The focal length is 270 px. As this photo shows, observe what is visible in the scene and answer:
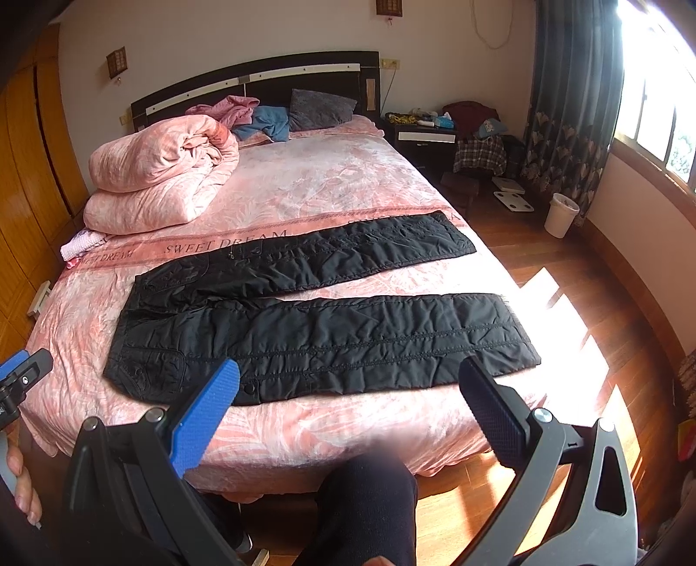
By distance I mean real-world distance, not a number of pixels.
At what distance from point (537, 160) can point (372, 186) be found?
6.561 ft

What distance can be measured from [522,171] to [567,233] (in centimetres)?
81.6

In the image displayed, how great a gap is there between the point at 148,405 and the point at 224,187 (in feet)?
2.954

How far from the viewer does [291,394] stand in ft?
1.307

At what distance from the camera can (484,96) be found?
5.485 feet

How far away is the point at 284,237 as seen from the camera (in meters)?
0.696

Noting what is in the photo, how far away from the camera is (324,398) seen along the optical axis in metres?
0.399

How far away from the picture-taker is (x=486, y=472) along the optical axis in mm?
638

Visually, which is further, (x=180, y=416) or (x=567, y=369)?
(x=567, y=369)

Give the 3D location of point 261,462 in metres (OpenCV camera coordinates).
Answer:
(-0.142, 0.285, 0.347)

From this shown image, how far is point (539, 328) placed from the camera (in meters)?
0.489

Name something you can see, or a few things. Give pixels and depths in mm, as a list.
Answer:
- white bin (560, 214): 1394 mm
- cluttered nightstand (424, 137): 1627 mm

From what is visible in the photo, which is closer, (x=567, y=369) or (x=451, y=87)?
(x=567, y=369)

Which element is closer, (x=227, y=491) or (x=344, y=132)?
(x=227, y=491)

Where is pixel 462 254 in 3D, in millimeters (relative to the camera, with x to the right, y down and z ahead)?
(298, -83, 655)

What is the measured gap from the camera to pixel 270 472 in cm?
37.0

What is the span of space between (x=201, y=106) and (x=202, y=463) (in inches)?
80.54

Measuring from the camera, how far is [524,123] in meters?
1.834
